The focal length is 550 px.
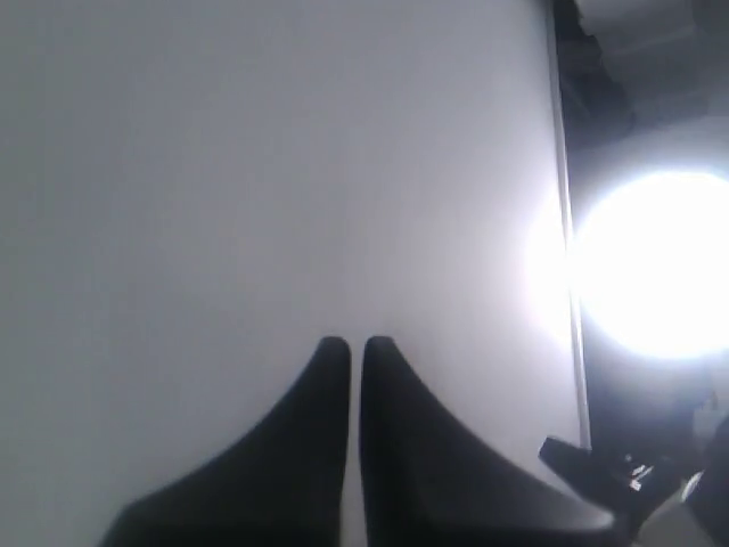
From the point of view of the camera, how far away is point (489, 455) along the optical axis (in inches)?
2.80

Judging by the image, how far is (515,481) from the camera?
63mm

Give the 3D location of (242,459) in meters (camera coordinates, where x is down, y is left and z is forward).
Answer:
(0.027, 0.015, 0.070)

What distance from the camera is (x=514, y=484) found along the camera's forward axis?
0.202ft

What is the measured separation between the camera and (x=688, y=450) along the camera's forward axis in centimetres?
45.2

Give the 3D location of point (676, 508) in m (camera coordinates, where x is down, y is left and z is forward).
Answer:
(0.200, -0.245, 0.425)

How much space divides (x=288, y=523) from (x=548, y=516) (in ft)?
0.082

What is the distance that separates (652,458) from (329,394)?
1.552ft

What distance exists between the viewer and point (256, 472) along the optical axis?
0.214 feet

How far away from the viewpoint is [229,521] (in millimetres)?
51

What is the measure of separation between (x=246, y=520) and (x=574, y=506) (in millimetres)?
32

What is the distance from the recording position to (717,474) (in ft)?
1.395

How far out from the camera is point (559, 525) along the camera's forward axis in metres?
0.051

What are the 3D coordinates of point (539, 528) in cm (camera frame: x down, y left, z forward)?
(2.5, -1.7, 5.0)

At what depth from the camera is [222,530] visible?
0.049 metres
